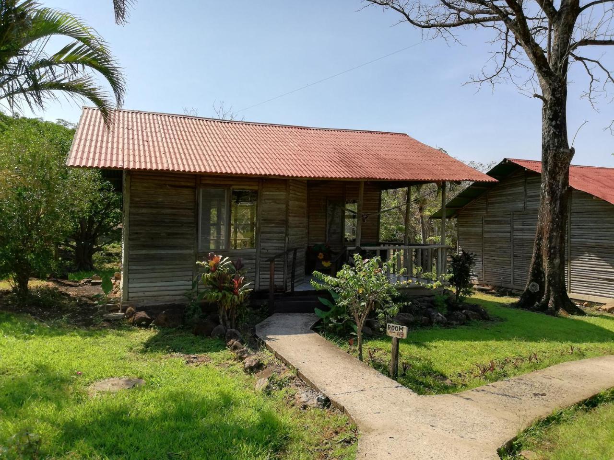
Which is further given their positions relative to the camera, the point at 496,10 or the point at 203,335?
the point at 496,10

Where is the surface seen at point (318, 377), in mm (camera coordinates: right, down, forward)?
(152, 1997, 5531)

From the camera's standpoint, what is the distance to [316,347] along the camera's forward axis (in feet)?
22.7

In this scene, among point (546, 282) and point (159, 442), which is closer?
point (159, 442)

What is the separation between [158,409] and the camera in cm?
445

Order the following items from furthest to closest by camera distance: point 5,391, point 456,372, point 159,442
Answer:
point 456,372
point 5,391
point 159,442

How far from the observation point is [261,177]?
930 centimetres

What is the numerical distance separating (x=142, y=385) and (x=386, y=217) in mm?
22436

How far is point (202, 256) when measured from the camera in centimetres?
931

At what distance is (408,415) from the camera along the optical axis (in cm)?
451

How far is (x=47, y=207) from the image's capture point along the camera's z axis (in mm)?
9469

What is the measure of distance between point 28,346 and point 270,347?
12.2 ft

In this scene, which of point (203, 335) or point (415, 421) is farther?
point (203, 335)

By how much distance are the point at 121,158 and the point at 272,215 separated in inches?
140

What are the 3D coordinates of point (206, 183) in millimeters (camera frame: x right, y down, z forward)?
(-2281, -1062, 9305)

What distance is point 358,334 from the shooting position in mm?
6516

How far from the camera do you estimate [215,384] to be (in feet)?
17.3

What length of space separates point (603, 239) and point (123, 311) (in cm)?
1409

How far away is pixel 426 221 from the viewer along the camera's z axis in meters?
26.7

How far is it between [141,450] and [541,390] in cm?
510

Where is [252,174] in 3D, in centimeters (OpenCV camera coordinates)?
(-117, -120, 877)

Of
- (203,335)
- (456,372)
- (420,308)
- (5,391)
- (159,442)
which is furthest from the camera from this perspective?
(420,308)

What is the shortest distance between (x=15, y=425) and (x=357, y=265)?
4.74 m
